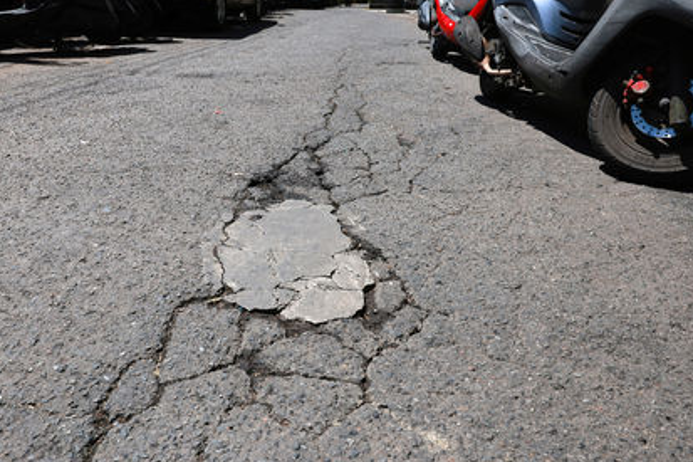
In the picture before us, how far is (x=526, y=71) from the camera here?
364 centimetres

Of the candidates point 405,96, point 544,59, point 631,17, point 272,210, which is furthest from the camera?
point 405,96

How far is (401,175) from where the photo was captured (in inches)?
113

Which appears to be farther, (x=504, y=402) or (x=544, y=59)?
(x=544, y=59)

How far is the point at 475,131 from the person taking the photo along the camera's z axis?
370cm

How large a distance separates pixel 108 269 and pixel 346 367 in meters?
0.88

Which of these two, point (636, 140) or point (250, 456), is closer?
point (250, 456)

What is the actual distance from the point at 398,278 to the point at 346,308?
0.27 metres

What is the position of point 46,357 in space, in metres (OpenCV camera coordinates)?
(-0.76, 0.32, 1.40)

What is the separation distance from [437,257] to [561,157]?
1586 millimetres

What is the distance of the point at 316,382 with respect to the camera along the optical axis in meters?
1.43

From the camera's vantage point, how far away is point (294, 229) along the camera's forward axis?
221 cm

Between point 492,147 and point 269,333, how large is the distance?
2236mm

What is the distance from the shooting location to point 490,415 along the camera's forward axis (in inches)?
54.0

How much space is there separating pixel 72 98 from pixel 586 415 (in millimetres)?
3822

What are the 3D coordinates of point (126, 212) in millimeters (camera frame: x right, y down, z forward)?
(-884, -74, 2219)

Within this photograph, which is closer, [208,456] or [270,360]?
[208,456]

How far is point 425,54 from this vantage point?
7.10 metres

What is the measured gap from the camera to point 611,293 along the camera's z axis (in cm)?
193

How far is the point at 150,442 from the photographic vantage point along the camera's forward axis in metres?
1.20

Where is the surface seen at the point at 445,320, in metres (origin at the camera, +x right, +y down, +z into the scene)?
(0.28, 0.26, 1.72)

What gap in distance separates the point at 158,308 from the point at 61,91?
3.23 m

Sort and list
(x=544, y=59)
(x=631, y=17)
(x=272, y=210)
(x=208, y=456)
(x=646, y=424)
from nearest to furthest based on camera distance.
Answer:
1. (x=208, y=456)
2. (x=646, y=424)
3. (x=272, y=210)
4. (x=631, y=17)
5. (x=544, y=59)
